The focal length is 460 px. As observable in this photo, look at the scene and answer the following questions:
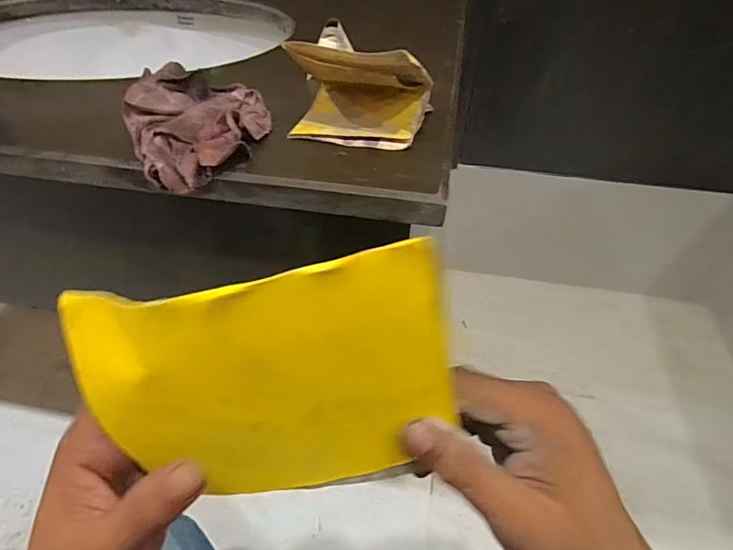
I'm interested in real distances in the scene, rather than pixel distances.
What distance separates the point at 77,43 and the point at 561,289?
4.279ft

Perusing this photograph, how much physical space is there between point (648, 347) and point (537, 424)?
1.181m

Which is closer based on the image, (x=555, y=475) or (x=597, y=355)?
(x=555, y=475)

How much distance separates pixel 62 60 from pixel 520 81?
911 millimetres

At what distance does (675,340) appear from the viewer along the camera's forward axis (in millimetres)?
1355

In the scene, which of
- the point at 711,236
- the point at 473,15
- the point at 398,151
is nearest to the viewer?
the point at 398,151

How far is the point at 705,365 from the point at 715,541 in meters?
0.515

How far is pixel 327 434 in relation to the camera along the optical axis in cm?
21.1

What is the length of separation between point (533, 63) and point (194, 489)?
1109mm

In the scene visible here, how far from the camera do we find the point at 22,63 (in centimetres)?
66.8

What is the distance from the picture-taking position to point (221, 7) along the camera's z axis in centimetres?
62.8

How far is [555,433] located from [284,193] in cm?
19.9

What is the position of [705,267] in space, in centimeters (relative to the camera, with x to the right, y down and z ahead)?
(88.7, -2.1, 123.0)

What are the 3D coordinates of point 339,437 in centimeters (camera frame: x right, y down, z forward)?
(-1.3, 7.4, 21.3)

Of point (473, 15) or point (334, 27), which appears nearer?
point (334, 27)

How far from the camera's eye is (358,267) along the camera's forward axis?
0.162m

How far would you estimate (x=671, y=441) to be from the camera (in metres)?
1.041

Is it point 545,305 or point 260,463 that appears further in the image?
point 545,305

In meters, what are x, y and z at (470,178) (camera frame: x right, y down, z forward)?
(0.311, -0.291, 1.380)

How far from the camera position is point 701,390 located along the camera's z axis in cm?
129.7

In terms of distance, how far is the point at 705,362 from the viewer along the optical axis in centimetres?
127.8

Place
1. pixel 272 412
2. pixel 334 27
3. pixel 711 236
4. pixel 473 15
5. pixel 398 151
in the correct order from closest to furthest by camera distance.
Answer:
1. pixel 272 412
2. pixel 398 151
3. pixel 334 27
4. pixel 473 15
5. pixel 711 236

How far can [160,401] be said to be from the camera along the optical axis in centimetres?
19.0
